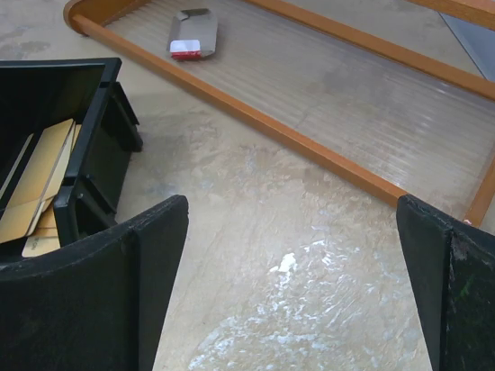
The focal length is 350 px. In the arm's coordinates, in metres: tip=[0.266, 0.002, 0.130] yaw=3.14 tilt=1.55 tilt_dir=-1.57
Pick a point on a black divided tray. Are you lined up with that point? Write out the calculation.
Black divided tray: pixel (42, 93)
Going straight down, the gripper lands at: (293, 294)
Gap right in the image ≈ -0.212 m
Gap up in the image ≈ 0.151 m
Image right, in the arm's axes = (cos(yaw), sin(yaw)) = (cos(3.14), sin(3.14)) = (-1.000, 0.002)
Image up, in the arm's axes = (-sin(yaw), cos(yaw)) = (-0.002, -1.000)
Move = gap right × image right + gap up × image up = -0.212 × (-1.000, 0.002) + 0.151 × (-0.002, -1.000) = (0.212, -0.151) m
New position = tip + move = (0.266, 0.002) + (0.212, -0.151) = (0.478, -0.149) m
Distance to move = √(0.212² + (-0.151)²) = 0.260 m
Lined up (within 0.02 m)? 0.260 ≥ 0.02, so no
